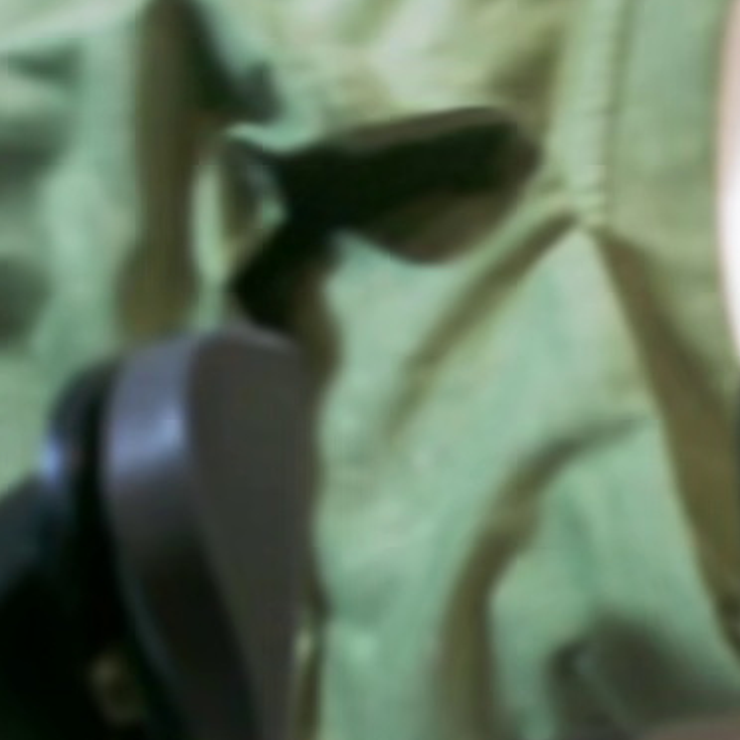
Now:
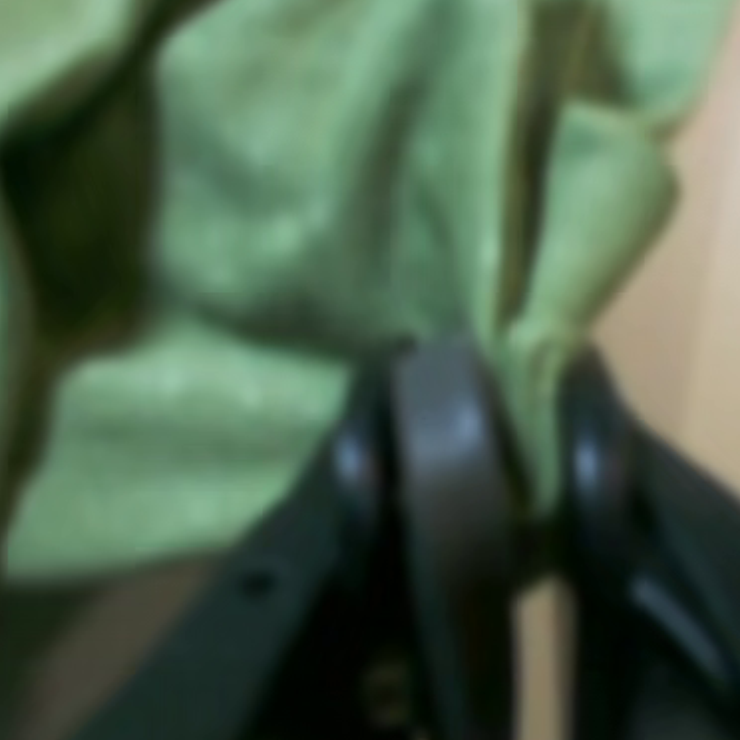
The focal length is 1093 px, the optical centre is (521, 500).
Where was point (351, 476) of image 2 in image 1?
on the gripper
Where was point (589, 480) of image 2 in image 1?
on the gripper
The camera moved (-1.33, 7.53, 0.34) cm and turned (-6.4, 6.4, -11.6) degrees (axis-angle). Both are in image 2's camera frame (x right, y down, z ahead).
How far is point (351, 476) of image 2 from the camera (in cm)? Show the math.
Match in image 1: it moves with the camera, so can't triangulate
Depth ~ 9.6 cm
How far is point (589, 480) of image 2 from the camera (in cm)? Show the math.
Match in image 1: it moves with the camera, so can't triangulate
Depth ~ 9.4 cm
